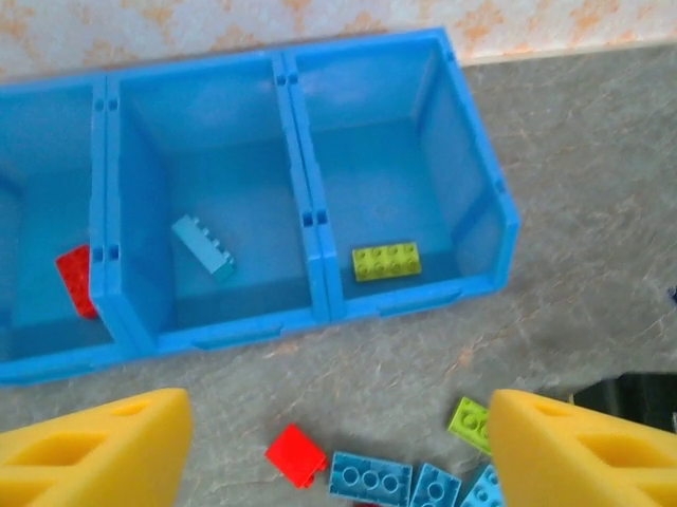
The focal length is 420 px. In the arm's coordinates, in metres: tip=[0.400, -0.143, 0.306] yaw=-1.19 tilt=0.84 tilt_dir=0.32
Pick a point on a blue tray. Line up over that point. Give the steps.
Blue tray: at (307, 217)
Where the gripper would land: (320, 418)
Offset right in the image ≈ -0.013 m
Offset up in the image ≈ 0.141 m
Image right, in the arm's axes = (cos(yaw), sin(yaw)) = (cos(-1.19), sin(-1.19)) = (0.372, -0.928)
Image up, in the arm's axes = (-sin(yaw), cos(yaw)) = (0.928, 0.372)
Move = offset right * image right + offset up * image up = -0.013 * (0.372, -0.928) + 0.141 * (0.928, 0.372) = (0.126, 0.065) m
Target = tip + move = (0.400, -0.143) + (0.126, 0.065) = (0.526, -0.078) m
Distance to move = sqrt(0.126^2 + 0.065^2) = 0.142 m
Lined up before the move (within 0.02 m)? 0.142 >= 0.02, so no
